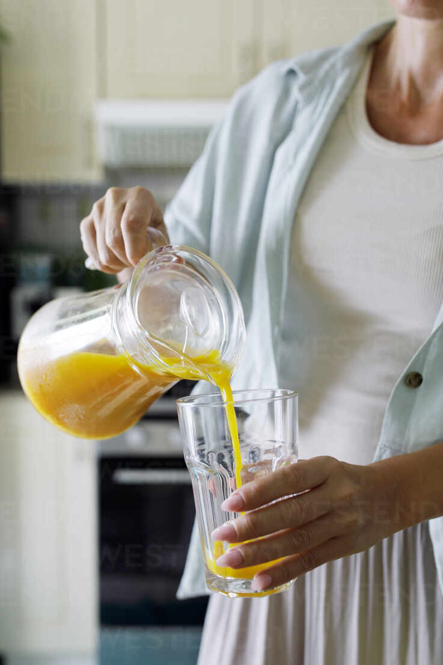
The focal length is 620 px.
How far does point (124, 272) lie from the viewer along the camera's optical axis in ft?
2.02

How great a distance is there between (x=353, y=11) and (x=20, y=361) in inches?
60.6

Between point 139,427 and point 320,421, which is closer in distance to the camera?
point 320,421

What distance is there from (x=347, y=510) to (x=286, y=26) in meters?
1.64

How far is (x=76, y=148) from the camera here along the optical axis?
5.81 feet

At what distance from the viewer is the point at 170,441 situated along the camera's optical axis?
5.15 feet

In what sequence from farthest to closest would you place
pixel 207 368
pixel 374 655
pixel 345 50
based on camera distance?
pixel 345 50 > pixel 374 655 > pixel 207 368

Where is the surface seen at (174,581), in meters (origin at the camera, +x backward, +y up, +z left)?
(-1.54, -0.61, 0.12)

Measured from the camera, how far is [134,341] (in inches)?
18.5

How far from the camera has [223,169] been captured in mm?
705

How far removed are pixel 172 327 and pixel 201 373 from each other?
53 millimetres

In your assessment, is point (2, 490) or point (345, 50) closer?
point (345, 50)

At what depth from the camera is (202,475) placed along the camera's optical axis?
47cm

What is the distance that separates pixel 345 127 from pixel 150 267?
299 mm

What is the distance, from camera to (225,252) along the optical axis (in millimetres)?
700

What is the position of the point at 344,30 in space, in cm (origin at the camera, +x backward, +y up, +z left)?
(-174, 84, -34)

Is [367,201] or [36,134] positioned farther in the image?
[36,134]

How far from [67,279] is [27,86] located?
57 centimetres

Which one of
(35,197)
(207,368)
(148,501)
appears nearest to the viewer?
(207,368)

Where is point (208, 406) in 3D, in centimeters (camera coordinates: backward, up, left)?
(-43, -5, 1)

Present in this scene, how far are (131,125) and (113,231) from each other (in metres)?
1.27

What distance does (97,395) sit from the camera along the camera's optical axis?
1.75 ft

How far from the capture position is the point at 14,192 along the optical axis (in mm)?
1993
